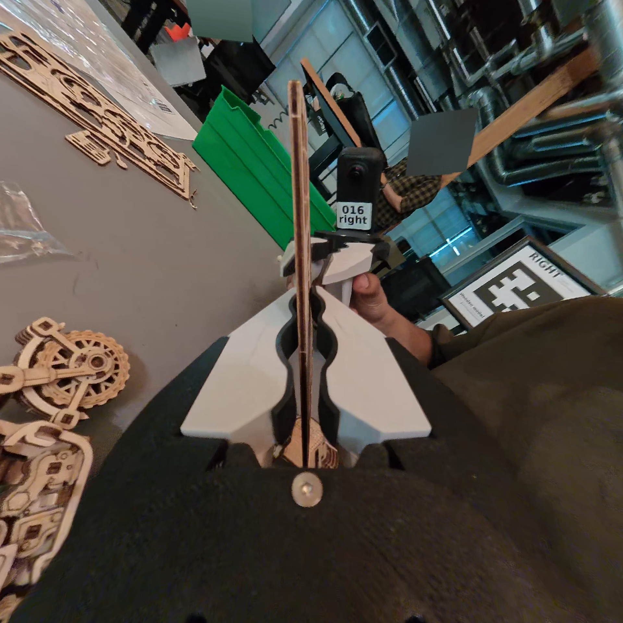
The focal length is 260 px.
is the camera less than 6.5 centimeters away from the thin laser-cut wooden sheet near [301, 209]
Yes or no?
No
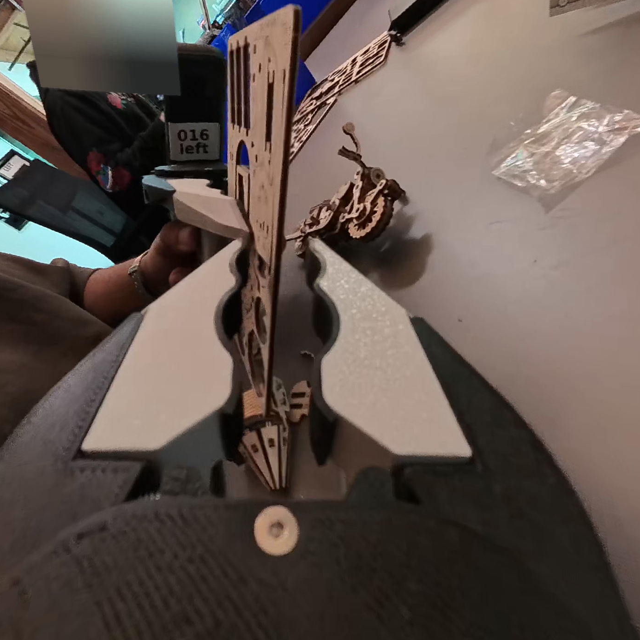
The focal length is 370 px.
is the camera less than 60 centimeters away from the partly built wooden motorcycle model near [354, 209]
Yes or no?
Yes
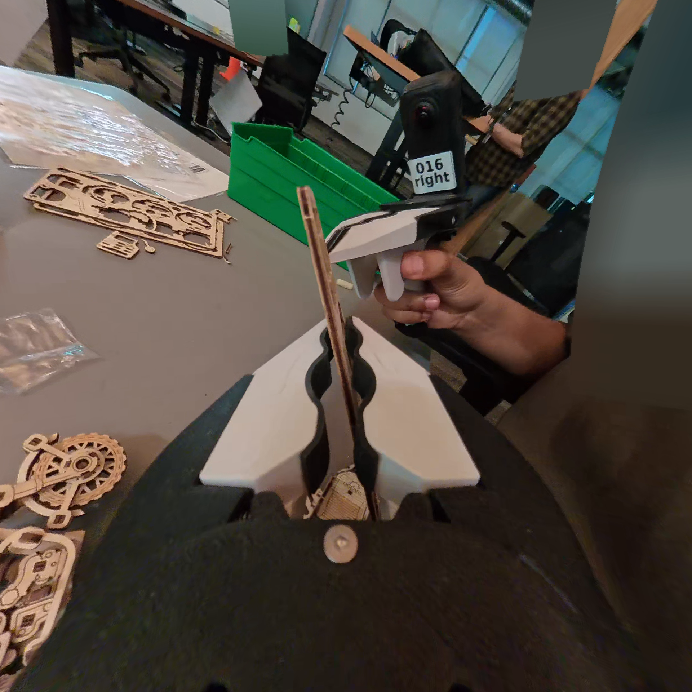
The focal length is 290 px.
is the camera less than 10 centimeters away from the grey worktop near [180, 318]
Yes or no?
No
